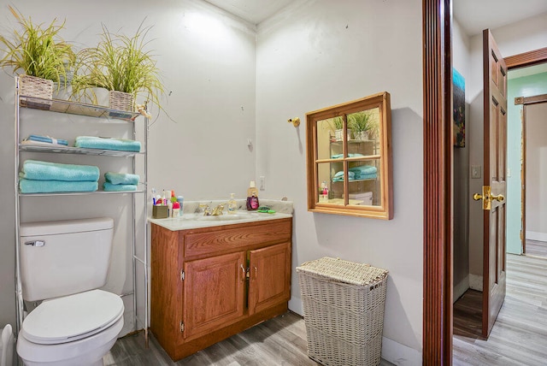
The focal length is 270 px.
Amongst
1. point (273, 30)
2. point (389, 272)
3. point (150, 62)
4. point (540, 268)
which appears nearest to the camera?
point (389, 272)

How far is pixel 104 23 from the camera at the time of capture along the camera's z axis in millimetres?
1812

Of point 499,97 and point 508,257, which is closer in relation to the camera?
point 499,97

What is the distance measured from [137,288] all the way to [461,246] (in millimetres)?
2842

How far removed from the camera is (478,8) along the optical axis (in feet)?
7.52

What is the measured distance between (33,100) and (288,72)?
174 cm

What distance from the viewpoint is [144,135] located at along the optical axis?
197 centimetres

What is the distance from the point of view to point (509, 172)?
4.04 meters

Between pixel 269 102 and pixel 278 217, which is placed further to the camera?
pixel 269 102

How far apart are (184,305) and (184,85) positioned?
161 cm

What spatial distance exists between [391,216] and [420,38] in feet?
3.37

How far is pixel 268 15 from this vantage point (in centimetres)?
248

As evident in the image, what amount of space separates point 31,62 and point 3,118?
364 millimetres

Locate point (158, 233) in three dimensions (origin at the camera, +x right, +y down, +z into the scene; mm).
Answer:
(-776, 337, 1841)

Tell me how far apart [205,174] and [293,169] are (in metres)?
0.74

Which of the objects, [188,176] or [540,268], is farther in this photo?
[540,268]

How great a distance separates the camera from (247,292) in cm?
193

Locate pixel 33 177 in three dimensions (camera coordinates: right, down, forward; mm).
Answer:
(-1160, -27, 1320)

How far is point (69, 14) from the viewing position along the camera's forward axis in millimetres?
1690

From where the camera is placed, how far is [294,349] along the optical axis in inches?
69.4

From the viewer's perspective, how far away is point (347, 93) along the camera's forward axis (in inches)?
75.6

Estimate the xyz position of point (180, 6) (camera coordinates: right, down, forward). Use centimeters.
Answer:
(-73, -139, 215)

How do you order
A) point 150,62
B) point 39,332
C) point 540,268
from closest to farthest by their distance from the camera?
point 39,332, point 150,62, point 540,268
